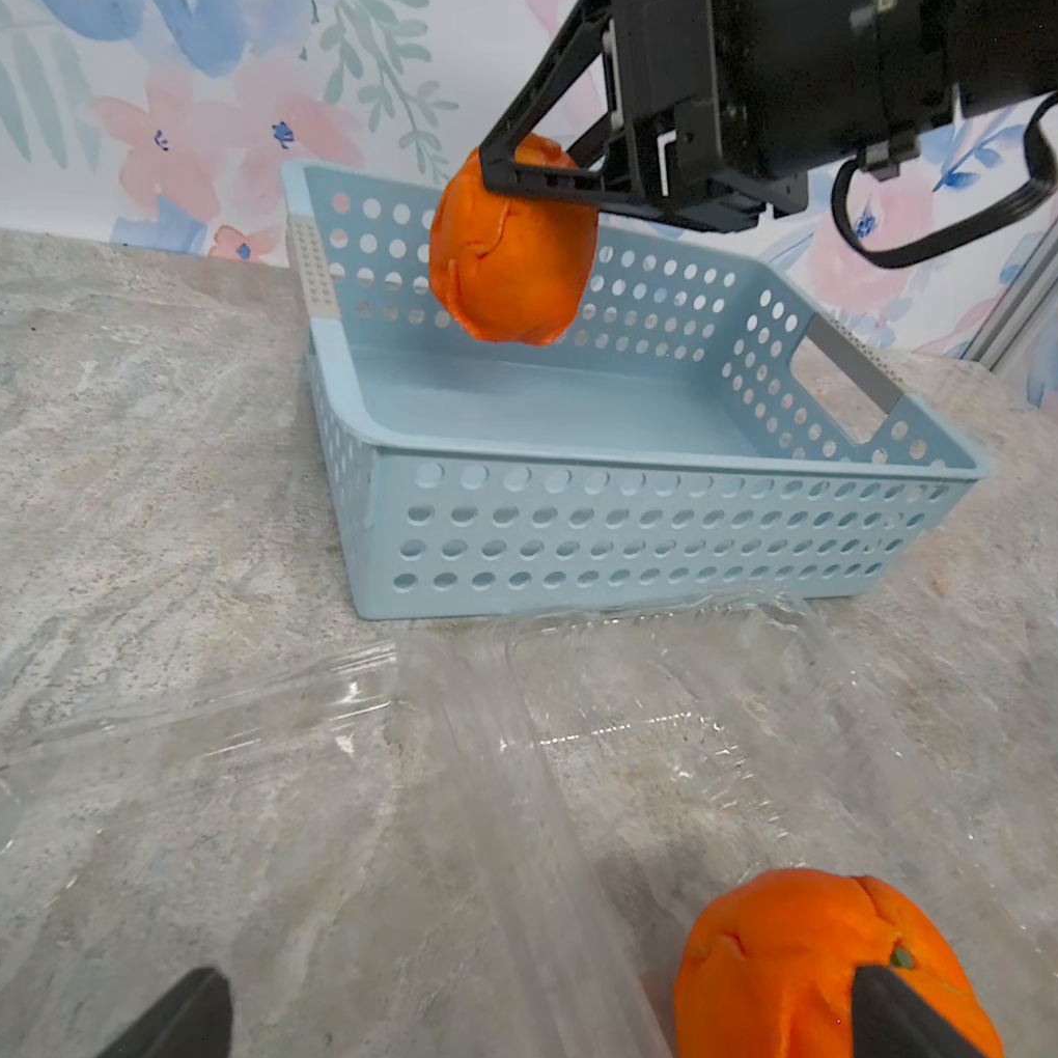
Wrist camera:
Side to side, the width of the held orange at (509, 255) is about 6.6 centimeters.
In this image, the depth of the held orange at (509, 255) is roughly 26.4 centimeters.
